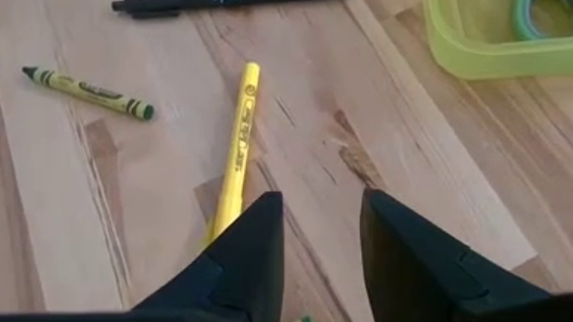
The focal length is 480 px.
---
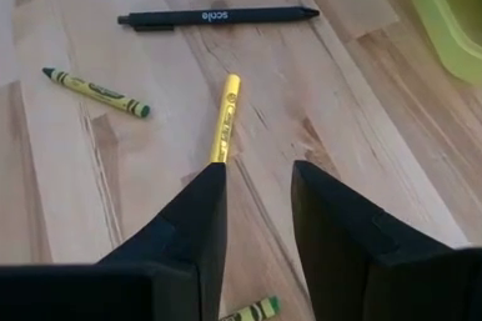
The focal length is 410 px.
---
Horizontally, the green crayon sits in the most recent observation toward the left.
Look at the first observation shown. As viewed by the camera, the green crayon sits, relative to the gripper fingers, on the left.
